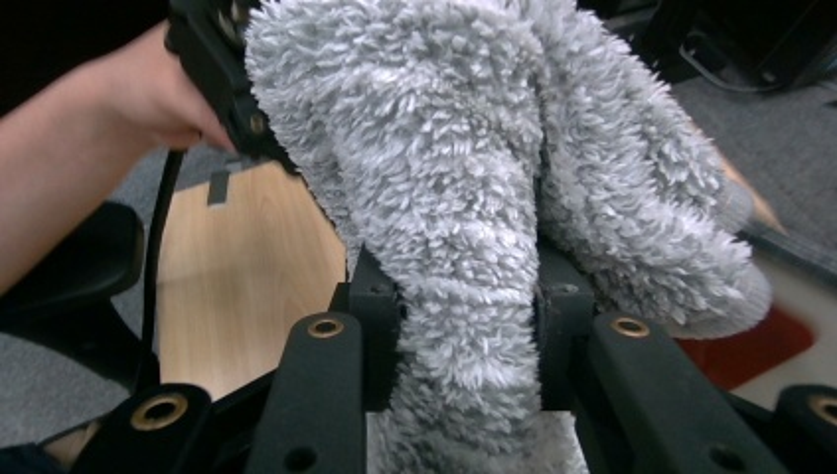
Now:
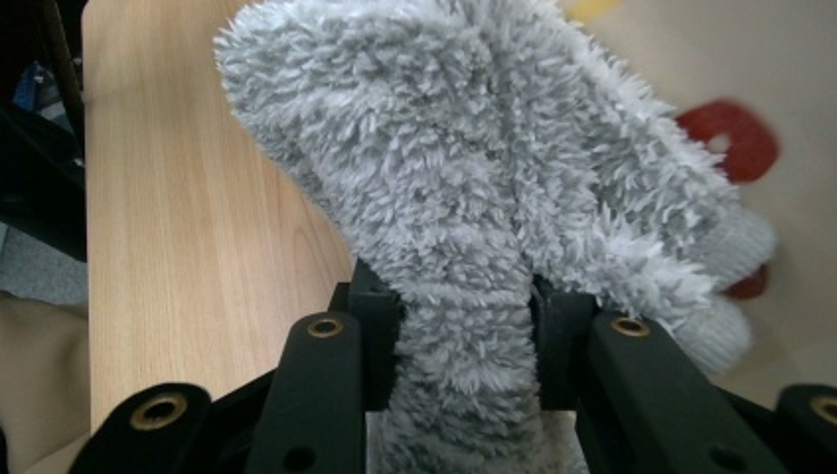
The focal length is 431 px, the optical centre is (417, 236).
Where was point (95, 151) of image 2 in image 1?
[165, 321]
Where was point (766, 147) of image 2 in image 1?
hidden
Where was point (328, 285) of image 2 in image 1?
hidden
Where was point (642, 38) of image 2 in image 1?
hidden
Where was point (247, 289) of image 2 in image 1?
hidden
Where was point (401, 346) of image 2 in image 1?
moved
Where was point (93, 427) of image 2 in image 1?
out of view
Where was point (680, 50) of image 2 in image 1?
hidden
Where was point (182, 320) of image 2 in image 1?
hidden
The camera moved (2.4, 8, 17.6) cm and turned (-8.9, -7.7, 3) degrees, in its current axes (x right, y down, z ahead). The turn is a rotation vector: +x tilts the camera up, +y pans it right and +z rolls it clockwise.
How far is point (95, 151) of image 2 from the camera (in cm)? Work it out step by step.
Match in image 1: (165, 321)
Lens distortion: small
With the camera's turn undone = (165, 321) rotated by (8.9, 7.7, -3) degrees = (244, 260)
Parallax in x = 244 − 95 = 149 px
Pixels from centre = 244 − 417 = -173 px
Depth = (focal length × move right − pixels from centre × move ahead) / parallax = (431 × 2.4 − (-173) × 17.6) / 149 = (1034.4 − (-3044.8)) / 149 = 4079.2 / 149 = 27.4 cm
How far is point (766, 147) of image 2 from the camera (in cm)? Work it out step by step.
Match in image 1: hidden, so can't triangulate
Estimated depth ≈ 18.1 cm
